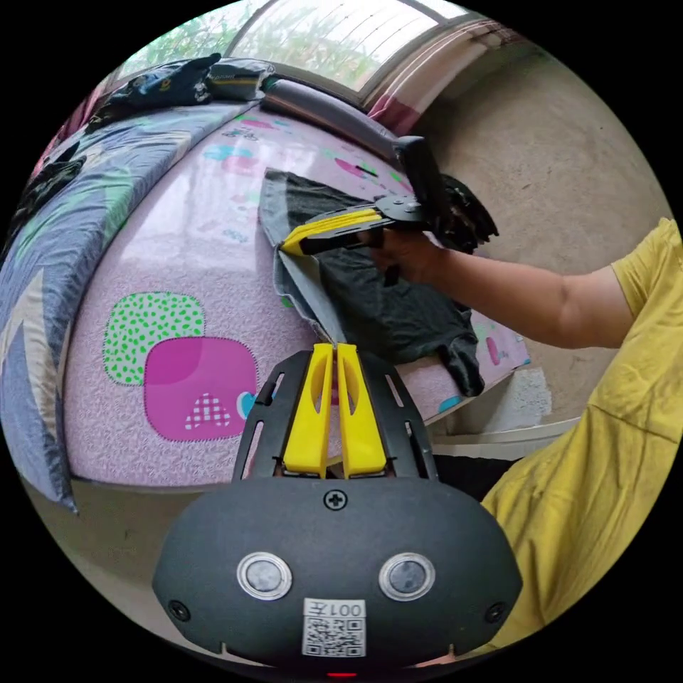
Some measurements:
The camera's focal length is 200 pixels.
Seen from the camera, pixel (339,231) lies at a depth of 16.2 cm.
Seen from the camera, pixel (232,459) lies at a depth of 13.1 cm.
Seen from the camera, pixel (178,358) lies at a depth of 13.2 cm.
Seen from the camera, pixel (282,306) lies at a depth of 19.7 cm.
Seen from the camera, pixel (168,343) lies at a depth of 13.0 cm.
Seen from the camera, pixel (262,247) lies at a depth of 20.4 cm.
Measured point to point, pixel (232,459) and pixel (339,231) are 21.2 cm apart.
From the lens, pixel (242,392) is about 15.3 cm away.
